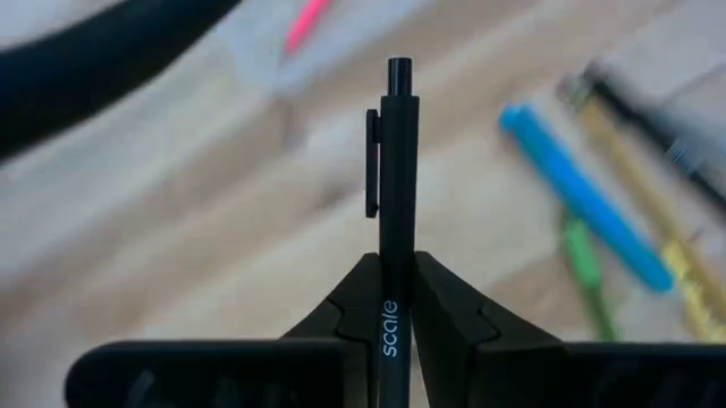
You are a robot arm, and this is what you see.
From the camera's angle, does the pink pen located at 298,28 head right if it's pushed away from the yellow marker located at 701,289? No.
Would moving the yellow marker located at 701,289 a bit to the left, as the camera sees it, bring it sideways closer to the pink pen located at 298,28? Yes.
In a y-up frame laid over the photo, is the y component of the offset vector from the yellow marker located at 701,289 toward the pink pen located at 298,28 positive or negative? Positive.
